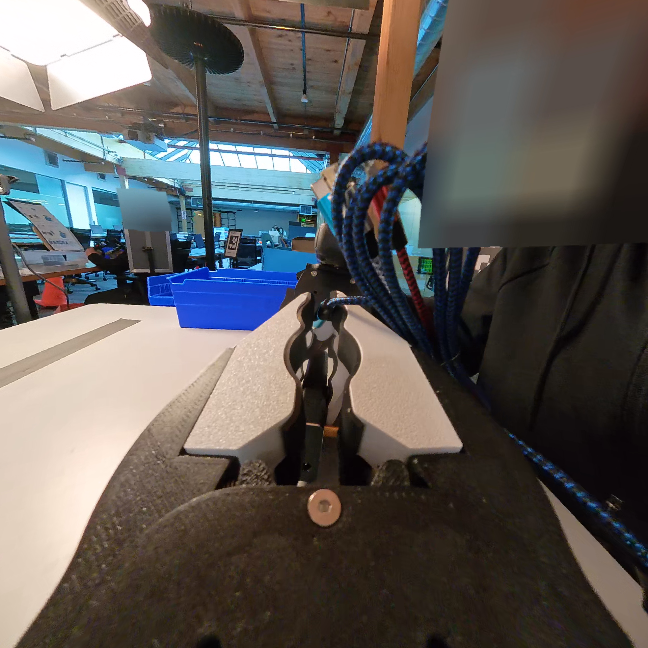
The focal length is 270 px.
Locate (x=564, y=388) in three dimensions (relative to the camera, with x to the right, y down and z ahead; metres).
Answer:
(0.229, 0.062, 0.260)

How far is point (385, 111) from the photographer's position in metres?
1.56

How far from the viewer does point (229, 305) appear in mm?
541

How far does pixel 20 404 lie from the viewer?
293 millimetres

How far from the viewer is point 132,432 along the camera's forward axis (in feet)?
0.87

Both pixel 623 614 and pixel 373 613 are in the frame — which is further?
pixel 623 614

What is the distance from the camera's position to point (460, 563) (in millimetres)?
44

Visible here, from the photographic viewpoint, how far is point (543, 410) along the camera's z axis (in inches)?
10.85

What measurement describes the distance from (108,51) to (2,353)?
514 mm

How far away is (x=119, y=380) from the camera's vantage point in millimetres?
353

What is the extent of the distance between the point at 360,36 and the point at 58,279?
4544 mm

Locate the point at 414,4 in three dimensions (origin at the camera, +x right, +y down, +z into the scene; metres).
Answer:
(0.477, -1.675, 1.425)

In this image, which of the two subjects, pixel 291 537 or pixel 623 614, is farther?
pixel 623 614

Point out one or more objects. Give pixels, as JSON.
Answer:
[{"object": "blue braided cable", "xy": [354, 300]}]

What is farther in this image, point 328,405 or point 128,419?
point 128,419

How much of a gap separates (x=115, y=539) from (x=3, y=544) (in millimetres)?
218

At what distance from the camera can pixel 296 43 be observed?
134.25 inches

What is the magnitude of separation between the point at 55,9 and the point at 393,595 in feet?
2.14
